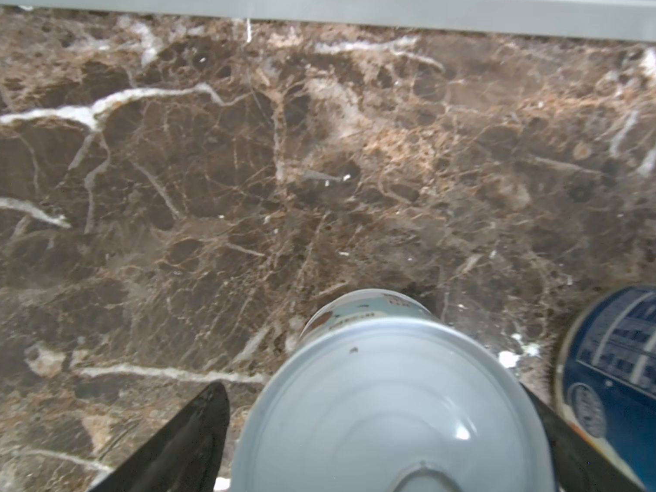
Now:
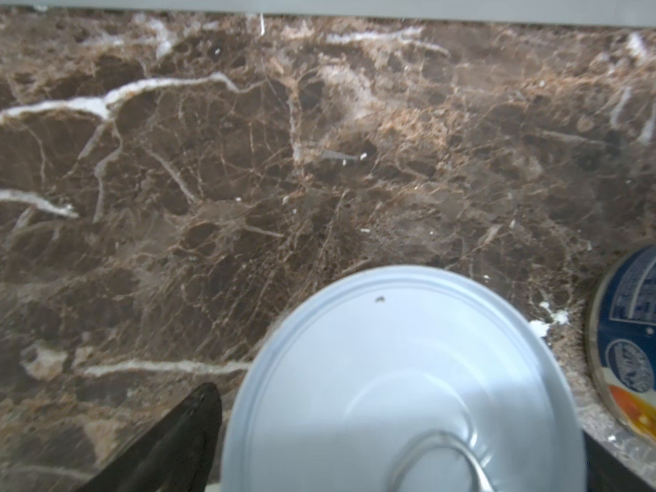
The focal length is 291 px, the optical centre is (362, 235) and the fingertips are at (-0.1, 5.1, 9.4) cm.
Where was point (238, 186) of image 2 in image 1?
[221, 203]
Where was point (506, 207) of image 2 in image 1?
[487, 237]
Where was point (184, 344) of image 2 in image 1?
[170, 352]
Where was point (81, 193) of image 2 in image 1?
[73, 204]
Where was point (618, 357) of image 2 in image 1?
[578, 399]
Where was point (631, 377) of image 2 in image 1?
[587, 420]
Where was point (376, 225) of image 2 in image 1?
[355, 249]
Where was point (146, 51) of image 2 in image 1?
[132, 58]
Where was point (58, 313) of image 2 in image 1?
[56, 318]
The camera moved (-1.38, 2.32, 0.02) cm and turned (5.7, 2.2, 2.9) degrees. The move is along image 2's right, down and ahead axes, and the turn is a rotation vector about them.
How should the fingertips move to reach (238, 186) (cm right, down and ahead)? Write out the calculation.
Same point in image 1: (221, 203)
Lens distortion: small
Corrected for the turn = (221, 203) rotated by (-5.7, -2.2, -2.9) degrees = (207, 239)
Parallax in y = 239 - 186 = 53 px
Pixels from centre = 239 - 235 = 4 px
Depth = (focal length * move down - pixels from centre * move ahead) / parallax = (291 * 2.32 - 4 * 0.02) / 53 = (675.12 - 0.08) / 53 = 675.04 / 53 = 12.7 cm
Right of the camera = (x - centre x) * depth / focal length = (238 - 362) * 12.7 / 291 = -5.4 cm
Down from the camera = (y - centre y) * depth / focal length = (186 - 235) * 12.7 / 291 = -2.1 cm
Offset = (right, down, depth) - fingertips = (-5.4, -2.1, 12.7) - (-0.1, 5.1, 9.4) = (-5.3, -7.2, 3.3) cm
If I closed now, would that point be between the fingertips? no
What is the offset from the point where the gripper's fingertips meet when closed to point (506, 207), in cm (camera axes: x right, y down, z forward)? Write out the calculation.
Same point in image 1: (487, 237)
Lens distortion: small
Corrected for the turn = (487, 237) rotated by (-5.7, -2.2, -2.9) degrees = (475, 260)
Parallax in y = 260 - 207 = 53 px
Pixels from centre = 260 - 235 = 25 px
Depth = (focal length * move down - pixels from centre * move ahead) / parallax = (291 * 2.32 - 25 * 0.02) / 53 = (675.12 - 0.5) / 53 = 674.62 / 53 = 12.7 cm
Right of the camera = (x - centre x) * depth / focal length = (506 - 362) * 12.7 / 291 = 6.3 cm
Down from the camera = (y - centre y) * depth / focal length = (207 - 235) * 12.7 / 291 = -1.2 cm
Offset = (right, down, depth) - fingertips = (6.3, -1.2, 12.7) - (-0.1, 5.1, 9.4) = (6.4, -6.3, 3.3) cm
If I closed now, would that point be between the fingertips? no
